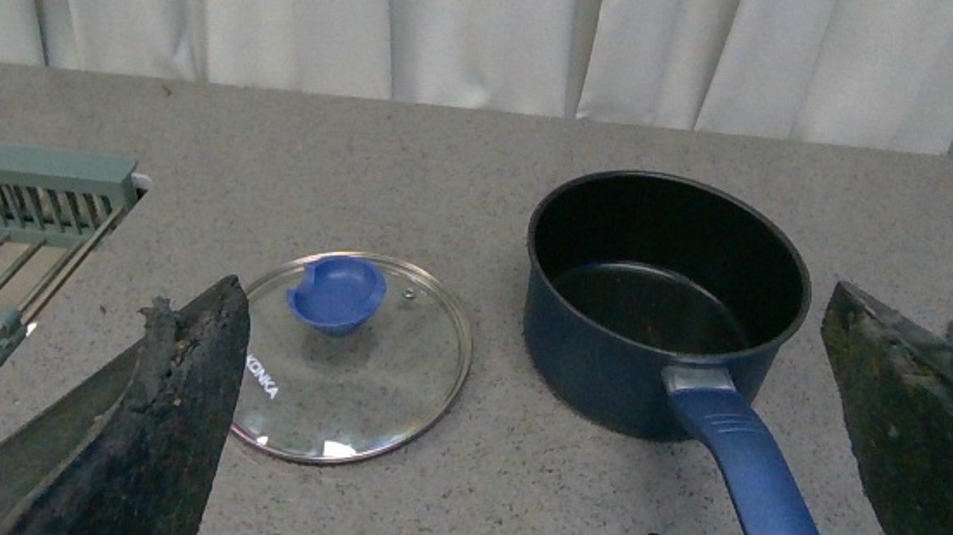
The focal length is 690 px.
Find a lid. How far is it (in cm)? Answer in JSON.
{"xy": [335, 390], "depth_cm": 41.9}
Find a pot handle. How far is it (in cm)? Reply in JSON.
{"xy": [715, 415], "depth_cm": 31.6}
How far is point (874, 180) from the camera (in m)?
0.663
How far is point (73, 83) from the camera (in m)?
0.732
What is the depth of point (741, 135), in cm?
71.8
